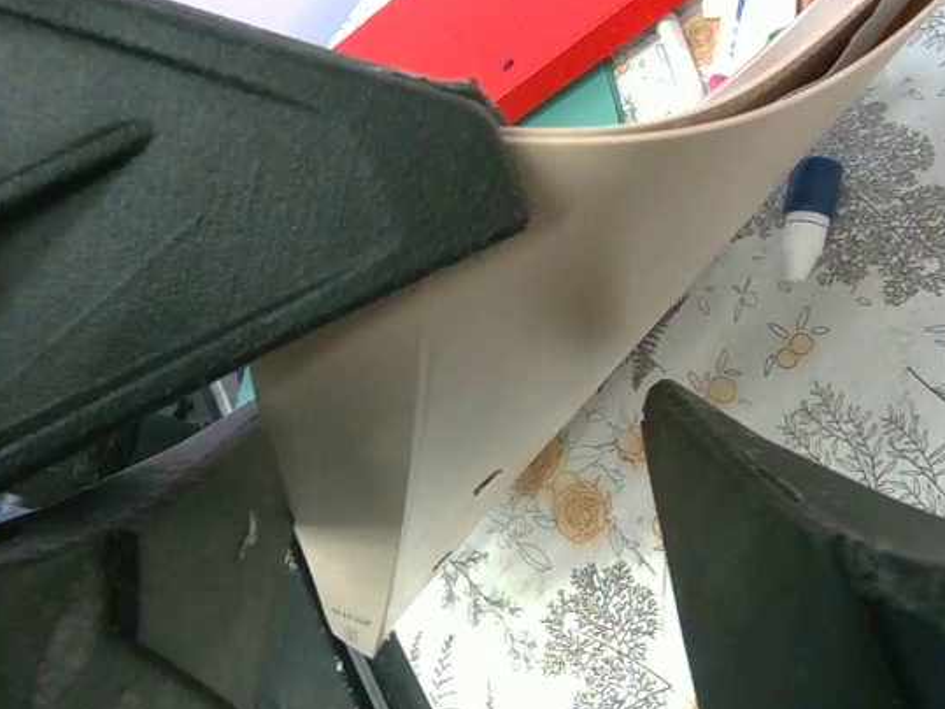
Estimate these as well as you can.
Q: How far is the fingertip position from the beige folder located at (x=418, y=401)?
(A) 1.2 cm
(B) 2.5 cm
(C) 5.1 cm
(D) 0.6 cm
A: (C) 5.1 cm
